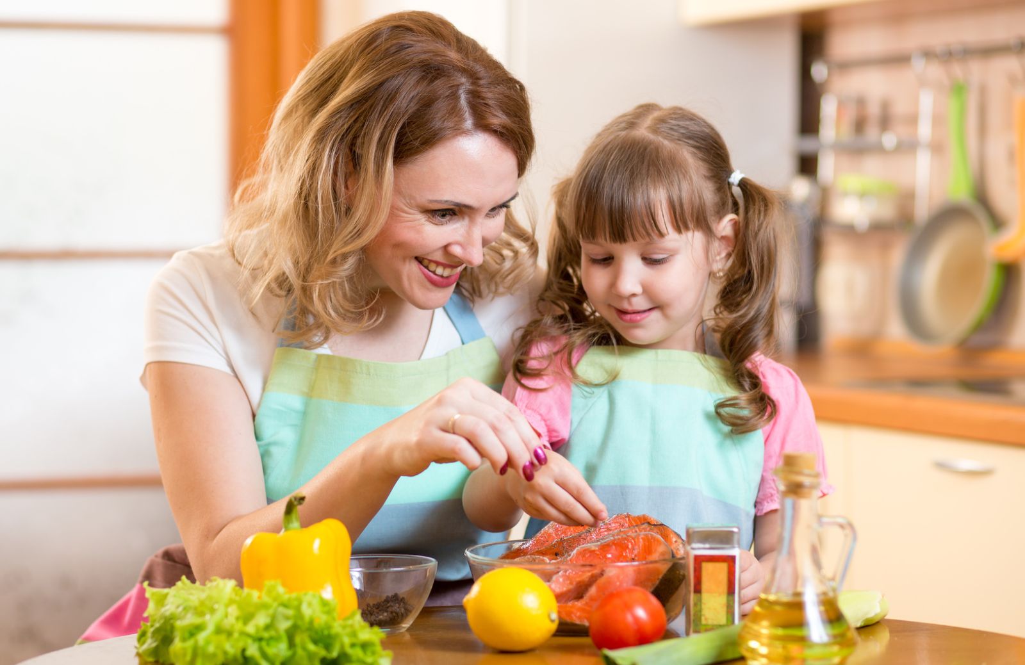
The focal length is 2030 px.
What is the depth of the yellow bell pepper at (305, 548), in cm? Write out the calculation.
Opposite edges: (294, 494), (346, 616)
Physical span ≈ 10.8 cm
Span in pixels = sqrt((346 - 294)^2 + (616 - 494)^2) = 133 px
Depth = focal length * physical span / span in pixels = 2030 * 10.8 / 133 = 164.8 cm
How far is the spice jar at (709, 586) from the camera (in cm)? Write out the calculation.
Opposite edges: (710, 525), (711, 630)
Physical span ≈ 8.6 cm
Span in pixels = sqrt((711 - 710)^2 + (630 - 525)^2) = 105 px
Depth = focal length * physical span / span in pixels = 2030 * 8.6 / 105 = 166.3 cm
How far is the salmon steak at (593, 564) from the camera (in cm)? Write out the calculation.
Opposite edges: (501, 557), (685, 577)
Physical span ≈ 15.8 cm
Span in pixels = sqrt((685 - 501)^2 + (577 - 557)^2) = 185 px
Depth = focal length * physical span / span in pixels = 2030 * 15.8 / 185 = 173.4 cm
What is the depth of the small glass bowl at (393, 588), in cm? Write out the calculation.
Opposite edges: (350, 573), (436, 573)
Physical span ≈ 7.3 cm
Span in pixels = 436 - 350 = 86 px
Depth = focal length * physical span / span in pixels = 2030 * 7.3 / 86 = 172.3 cm
